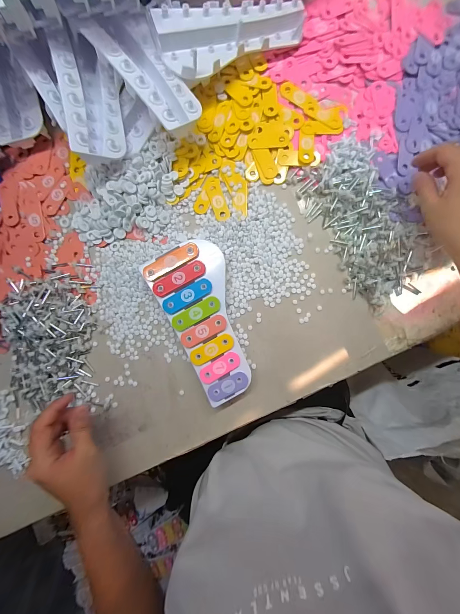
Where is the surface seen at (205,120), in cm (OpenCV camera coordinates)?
(-3.9, -29.1, 40.1)

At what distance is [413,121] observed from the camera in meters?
0.388

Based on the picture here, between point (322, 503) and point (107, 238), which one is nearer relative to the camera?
point (322, 503)

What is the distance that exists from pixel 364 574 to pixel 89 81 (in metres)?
0.632

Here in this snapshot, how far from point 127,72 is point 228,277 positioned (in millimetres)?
291

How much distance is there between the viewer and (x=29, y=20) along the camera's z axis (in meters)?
0.301

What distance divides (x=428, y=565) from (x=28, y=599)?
116.8 centimetres

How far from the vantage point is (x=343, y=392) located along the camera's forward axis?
48.2cm

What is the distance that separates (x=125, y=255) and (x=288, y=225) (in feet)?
0.852

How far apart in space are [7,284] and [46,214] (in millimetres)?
121

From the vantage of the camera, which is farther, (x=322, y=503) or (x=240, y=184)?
(x=240, y=184)

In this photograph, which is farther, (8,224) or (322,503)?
(8,224)

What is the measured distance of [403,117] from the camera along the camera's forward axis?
388mm

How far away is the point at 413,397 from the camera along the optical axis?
1.916ft

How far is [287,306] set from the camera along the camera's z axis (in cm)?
39.1

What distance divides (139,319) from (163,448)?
0.199 metres

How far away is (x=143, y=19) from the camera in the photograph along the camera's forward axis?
35.3 cm

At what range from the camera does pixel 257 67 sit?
0.398 meters

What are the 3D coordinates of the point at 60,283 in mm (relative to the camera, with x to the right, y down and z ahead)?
(-257, -35, 391)

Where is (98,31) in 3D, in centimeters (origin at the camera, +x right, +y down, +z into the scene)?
(-16.7, -35.0, 32.8)

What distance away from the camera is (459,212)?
294 mm
